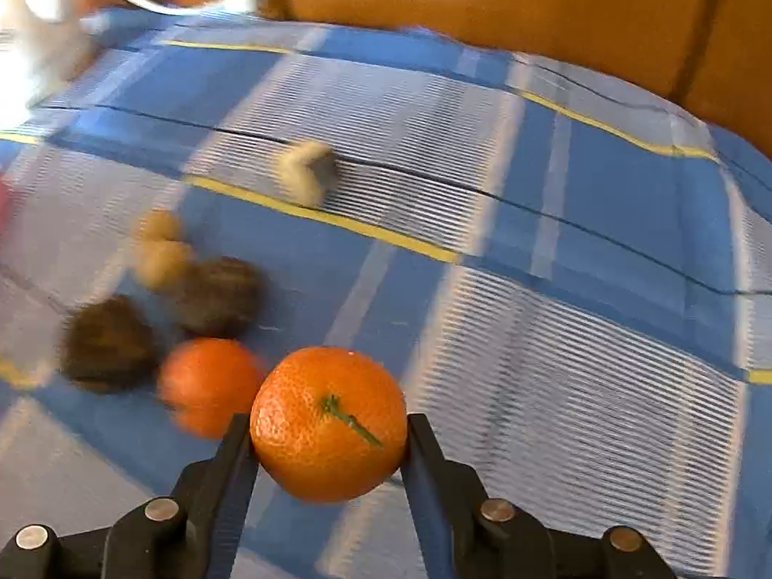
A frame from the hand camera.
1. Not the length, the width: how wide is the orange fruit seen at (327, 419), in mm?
approx. 39 millimeters
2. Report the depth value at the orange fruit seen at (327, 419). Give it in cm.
approx. 10.2 centimeters
